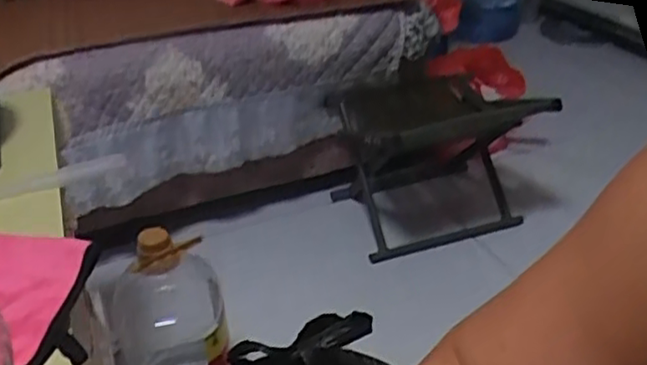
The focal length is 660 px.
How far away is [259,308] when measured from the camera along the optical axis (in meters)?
1.680

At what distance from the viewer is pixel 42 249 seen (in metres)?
0.573

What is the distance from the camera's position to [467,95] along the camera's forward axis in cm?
155.6

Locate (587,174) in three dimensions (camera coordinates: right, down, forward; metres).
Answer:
(0.666, -0.020, 1.677)

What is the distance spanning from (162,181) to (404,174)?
608mm

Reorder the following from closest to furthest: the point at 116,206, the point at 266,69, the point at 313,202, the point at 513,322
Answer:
the point at 513,322
the point at 116,206
the point at 266,69
the point at 313,202

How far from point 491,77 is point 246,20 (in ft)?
2.376

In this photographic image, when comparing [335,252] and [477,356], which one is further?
[335,252]

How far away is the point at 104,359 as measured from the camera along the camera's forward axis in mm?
1080

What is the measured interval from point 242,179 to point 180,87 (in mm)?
252

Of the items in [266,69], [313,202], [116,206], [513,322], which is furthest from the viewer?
[313,202]

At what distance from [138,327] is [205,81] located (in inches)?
20.69

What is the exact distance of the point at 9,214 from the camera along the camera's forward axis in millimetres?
717

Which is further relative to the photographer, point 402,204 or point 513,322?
point 402,204

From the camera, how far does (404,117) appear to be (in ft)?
4.623

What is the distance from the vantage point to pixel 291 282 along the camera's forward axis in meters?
1.671

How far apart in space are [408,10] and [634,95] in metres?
0.601

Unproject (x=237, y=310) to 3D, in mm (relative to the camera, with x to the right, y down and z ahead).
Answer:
(-212, 315, 1644)

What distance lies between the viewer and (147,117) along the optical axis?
129.9 centimetres

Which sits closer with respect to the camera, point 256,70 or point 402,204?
point 256,70

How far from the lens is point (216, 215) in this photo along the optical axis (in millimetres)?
1509

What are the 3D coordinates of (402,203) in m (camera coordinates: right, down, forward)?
(0.186, 0.048, 1.561)

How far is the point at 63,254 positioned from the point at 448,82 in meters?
1.117
